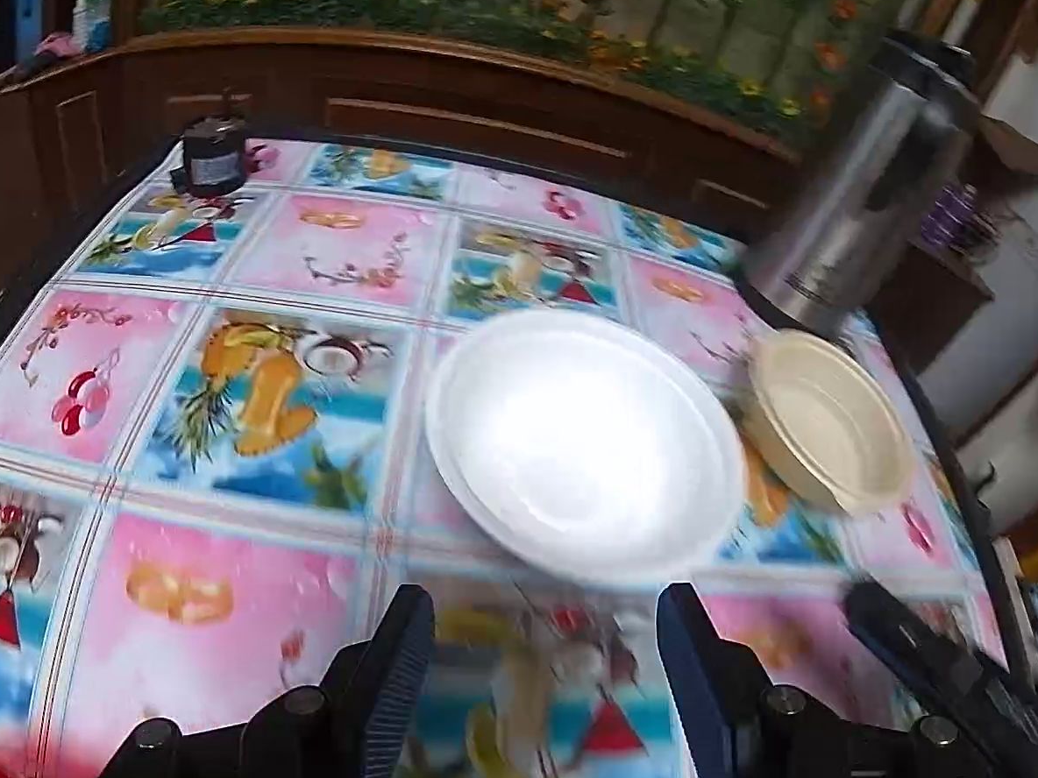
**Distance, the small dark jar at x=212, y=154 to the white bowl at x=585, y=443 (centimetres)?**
36.3 centimetres or so.

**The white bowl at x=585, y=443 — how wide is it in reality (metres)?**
Around 0.145 metres, I'd say.

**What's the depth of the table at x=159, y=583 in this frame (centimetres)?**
About 18.5 centimetres from the camera.

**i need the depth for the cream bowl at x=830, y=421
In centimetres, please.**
About 37.6 centimetres.

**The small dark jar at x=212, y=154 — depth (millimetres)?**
Close to 314 millimetres.

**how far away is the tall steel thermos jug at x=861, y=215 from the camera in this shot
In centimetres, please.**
That's 35.4 centimetres.

